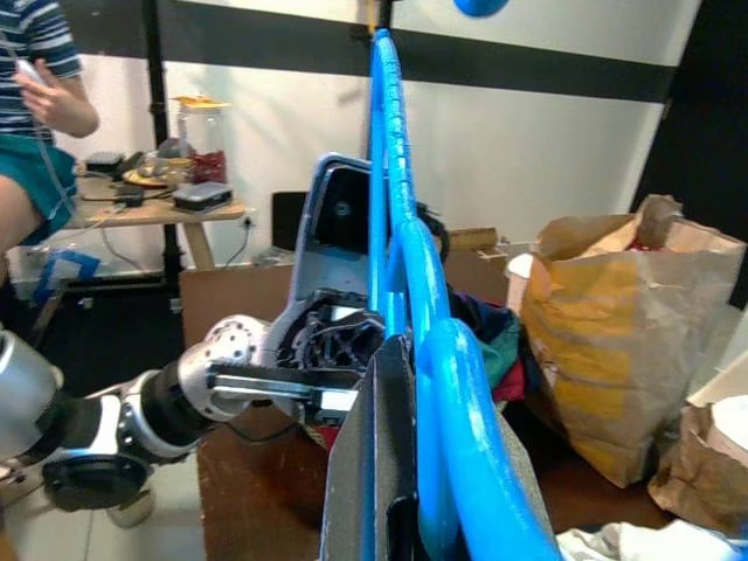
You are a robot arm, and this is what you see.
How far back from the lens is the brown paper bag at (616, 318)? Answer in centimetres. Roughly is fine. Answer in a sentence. In camera coordinates, the brown paper bag at (616, 318) has a depth of 45 cm.
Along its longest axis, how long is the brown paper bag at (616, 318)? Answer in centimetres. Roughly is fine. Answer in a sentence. The object referred to as the brown paper bag at (616, 318) is roughly 30 cm long.
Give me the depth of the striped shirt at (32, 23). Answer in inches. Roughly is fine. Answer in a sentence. The striped shirt at (32, 23) sits 41 in from the camera.
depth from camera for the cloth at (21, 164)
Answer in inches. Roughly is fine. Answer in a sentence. From the lens, the cloth at (21, 164) is about 39 in away.
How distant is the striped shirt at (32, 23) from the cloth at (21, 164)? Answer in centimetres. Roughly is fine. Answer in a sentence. The cloth at (21, 164) and the striped shirt at (32, 23) sit about 33 cm from each other.
